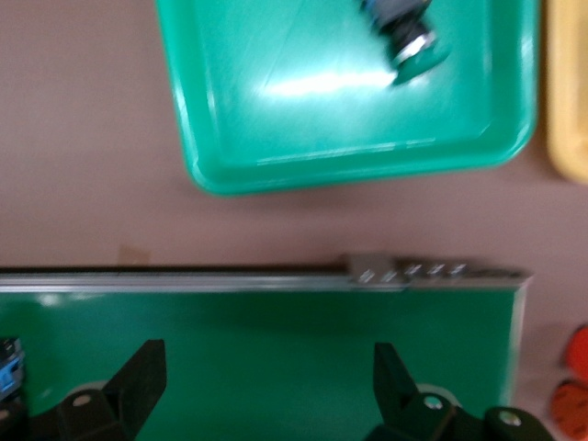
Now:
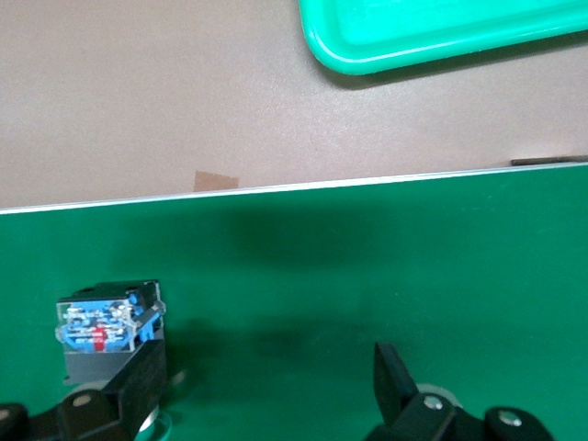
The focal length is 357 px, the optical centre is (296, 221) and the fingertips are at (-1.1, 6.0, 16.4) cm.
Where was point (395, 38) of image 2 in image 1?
[261, 163]
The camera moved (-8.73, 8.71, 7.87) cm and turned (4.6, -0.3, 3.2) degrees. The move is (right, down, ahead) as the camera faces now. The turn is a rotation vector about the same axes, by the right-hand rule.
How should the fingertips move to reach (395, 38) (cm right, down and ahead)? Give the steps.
Match in image 1: (261, 163)
Lens distortion: small
Without the rotation = (261, 163) rotated by (-4.6, 0.3, -3.2) degrees = (261, 194)
Parallax in y = 194 − 38 = 156 px
Pixels from centre = 194 − 221 = -27 px
Depth = (focal length × move down − pixels from centre × move ahead) ÷ parallax = (357 × 8.71 − (-27) × 7.87) ÷ 156 = (3109.47 − (-212.49)) ÷ 156 = 3321.96 ÷ 156 = 21.3 cm
Right of the camera ≈ 6.0 cm
Down from the camera ≈ -11.1 cm
Offset = (right, down, depth) − fingertips = (6.0, -11.1, 21.3) − (-1.1, 6.0, 16.4) = (7.1, -17.1, 4.9) cm
Between the fingers? no
